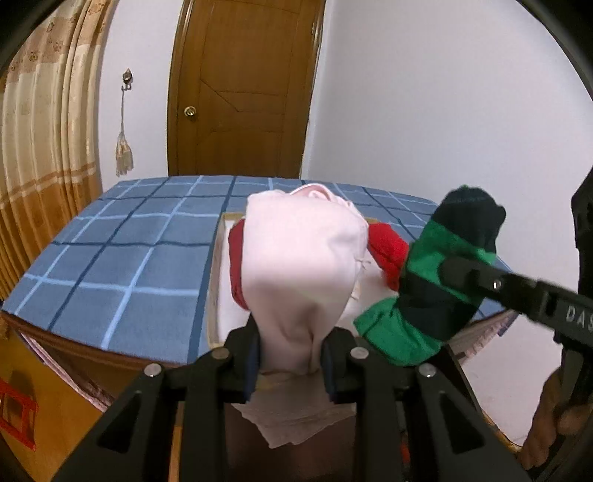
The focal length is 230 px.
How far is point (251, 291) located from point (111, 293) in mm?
261

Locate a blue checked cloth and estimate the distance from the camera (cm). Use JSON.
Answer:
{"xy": [122, 252], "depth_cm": 30.3}

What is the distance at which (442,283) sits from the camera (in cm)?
12.4

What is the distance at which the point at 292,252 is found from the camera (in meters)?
0.106

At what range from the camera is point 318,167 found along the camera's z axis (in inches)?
57.92

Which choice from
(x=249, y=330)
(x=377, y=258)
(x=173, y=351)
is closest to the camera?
(x=249, y=330)

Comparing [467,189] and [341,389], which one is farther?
[467,189]

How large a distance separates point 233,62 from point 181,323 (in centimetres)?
135.7

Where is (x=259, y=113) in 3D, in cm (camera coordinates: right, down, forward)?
(-19.0, -85.7, 118.6)

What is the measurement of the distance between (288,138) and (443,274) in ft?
4.873

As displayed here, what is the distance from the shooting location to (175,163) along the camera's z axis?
1.123 m

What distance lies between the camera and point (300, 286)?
0.334 feet

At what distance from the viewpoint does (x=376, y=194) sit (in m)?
0.691

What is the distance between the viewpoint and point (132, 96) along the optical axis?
2.472 ft

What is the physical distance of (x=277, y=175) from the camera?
1508mm

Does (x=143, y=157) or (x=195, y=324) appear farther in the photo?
(x=143, y=157)

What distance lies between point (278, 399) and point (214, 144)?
137.1cm

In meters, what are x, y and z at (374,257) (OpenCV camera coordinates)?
(0.145, 0.006, 0.373)
